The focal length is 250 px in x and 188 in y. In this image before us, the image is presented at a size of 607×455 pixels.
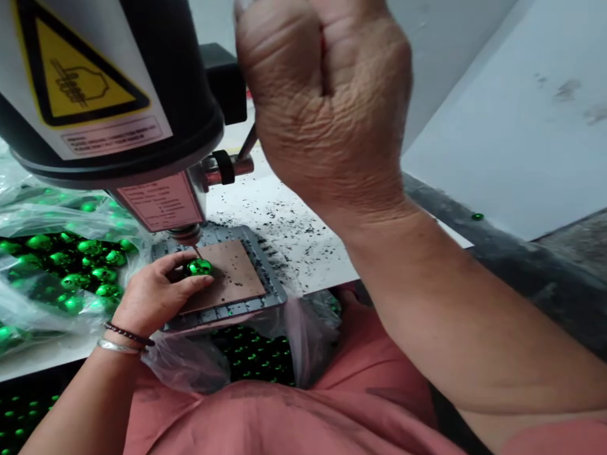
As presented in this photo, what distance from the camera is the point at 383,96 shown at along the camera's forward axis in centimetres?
10.0

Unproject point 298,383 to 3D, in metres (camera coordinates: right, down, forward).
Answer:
(-0.006, 0.326, 0.378)

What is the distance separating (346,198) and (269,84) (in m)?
0.063

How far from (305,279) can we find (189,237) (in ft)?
0.680

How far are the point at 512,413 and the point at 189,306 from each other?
0.867 ft

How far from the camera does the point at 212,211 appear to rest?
0.411 metres

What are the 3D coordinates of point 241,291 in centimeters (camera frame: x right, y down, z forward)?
(-7.4, 10.5, 28.7)

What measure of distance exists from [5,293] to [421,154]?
5.552 feet

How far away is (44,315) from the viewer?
18.3cm

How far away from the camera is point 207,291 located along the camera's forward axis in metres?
0.279

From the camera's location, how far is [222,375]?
0.353m

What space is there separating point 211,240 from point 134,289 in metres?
0.156

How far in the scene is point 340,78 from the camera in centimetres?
9.6

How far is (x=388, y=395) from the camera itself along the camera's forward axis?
0.370 m

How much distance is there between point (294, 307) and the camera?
32.8cm

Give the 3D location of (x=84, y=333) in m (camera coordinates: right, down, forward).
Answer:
(-0.230, 0.152, 0.198)

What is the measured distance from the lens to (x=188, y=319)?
0.865 feet
